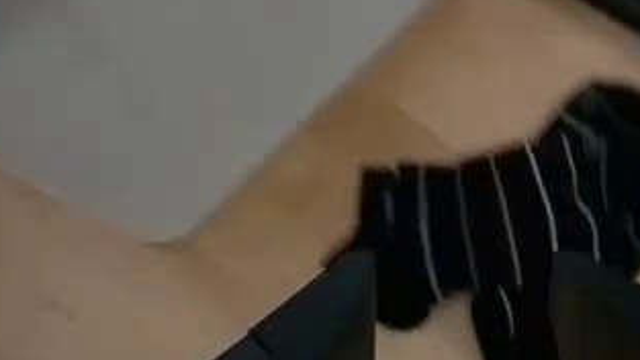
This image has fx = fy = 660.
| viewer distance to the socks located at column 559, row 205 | 34.0 cm |
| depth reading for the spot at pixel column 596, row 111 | 36.0 cm |
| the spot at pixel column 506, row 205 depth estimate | 34.7 cm |
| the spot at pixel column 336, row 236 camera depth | 36.4 cm |
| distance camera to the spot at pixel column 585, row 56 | 38.2 cm |
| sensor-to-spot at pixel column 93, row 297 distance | 37.1 cm |
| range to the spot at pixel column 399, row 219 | 35.7 cm |
